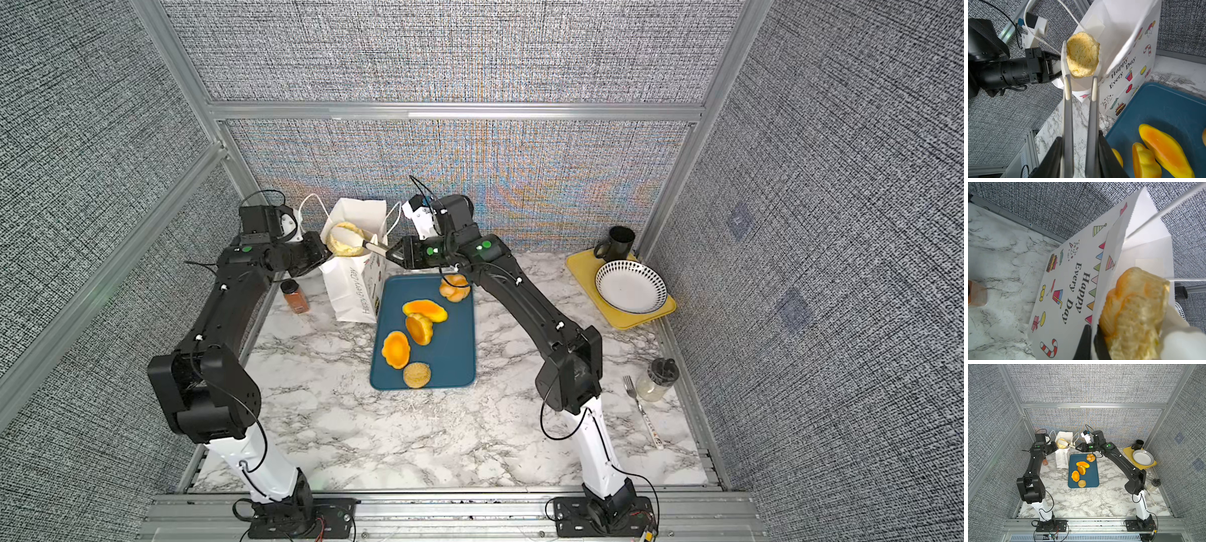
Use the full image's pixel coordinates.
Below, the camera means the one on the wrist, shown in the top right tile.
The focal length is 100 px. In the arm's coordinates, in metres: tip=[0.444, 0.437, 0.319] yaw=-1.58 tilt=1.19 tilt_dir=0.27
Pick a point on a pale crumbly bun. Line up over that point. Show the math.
Pale crumbly bun: at (1083, 55)
Spot straight below the gripper: (1079, 143)
Gap right in the image ≈ 0.009 m
Gap up in the image ≈ 0.111 m
Image right, in the arm's axes = (cos(yaw), sin(yaw)) = (cos(-1.58), sin(-1.58)) = (-0.009, -1.000)
Image up, in the arm's axes = (-sin(yaw), cos(yaw)) = (1.000, -0.009)
Move = gap right × image right + gap up × image up = 0.009 × (-0.009, -1.000) + 0.111 × (1.000, -0.009) = (0.111, -0.010) m
New position = tip + move = (0.444, 0.437) + (0.111, -0.010) = (0.555, 0.427) m
Distance to move = √(0.111² + (-0.010)²) = 0.111 m
Lined up already (within 0.02 m)? 0.111 ≥ 0.02, so no
